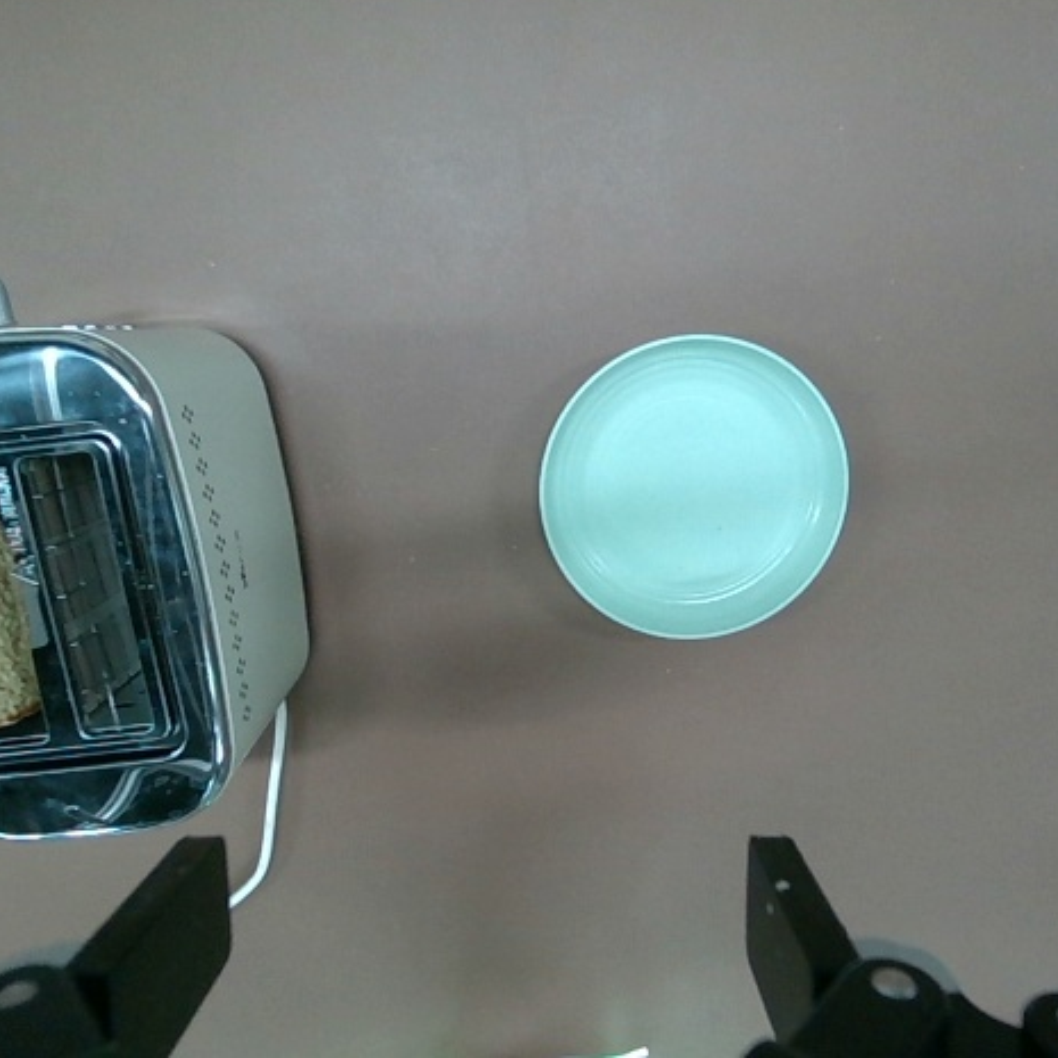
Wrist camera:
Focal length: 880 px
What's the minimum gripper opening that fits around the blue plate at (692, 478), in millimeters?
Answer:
~200 mm
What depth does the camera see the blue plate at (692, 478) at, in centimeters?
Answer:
~58.4 cm
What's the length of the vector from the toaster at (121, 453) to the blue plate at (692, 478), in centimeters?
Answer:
~34.4 cm
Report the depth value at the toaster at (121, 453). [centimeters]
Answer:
~40.1 cm
